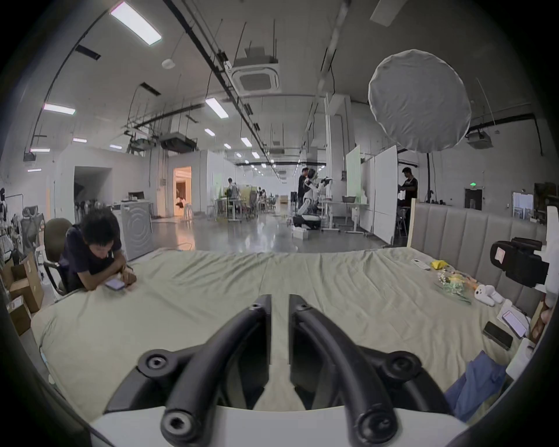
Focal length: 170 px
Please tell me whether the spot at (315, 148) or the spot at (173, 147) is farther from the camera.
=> the spot at (315, 148)
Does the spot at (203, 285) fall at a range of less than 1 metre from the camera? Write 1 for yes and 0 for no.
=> 1
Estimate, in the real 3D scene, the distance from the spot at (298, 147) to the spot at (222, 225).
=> approximately 5.42 metres
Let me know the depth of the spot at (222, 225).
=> approximately 4.85 metres
